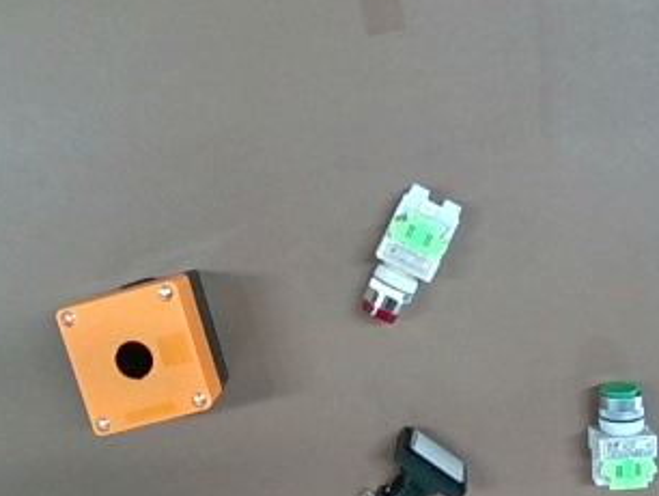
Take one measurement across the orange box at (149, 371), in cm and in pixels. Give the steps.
True size ~ 7.7 cm
Endpoints: (125, 288), (163, 418)
Apparent size = sqrt((163 - 125)**2 + (418 - 288)**2) = 135 px
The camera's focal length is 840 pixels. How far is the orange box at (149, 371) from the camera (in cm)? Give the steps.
Depth = focal length * true size / apparent size = 840 * 7.7 / 135 = 47.9 cm
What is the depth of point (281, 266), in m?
0.527
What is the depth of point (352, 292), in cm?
53.0
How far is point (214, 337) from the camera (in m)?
0.524
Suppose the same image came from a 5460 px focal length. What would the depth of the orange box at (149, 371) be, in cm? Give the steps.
Depth = focal length * true size / apparent size = 5460 * 7.7 / 135 = 311.4 cm
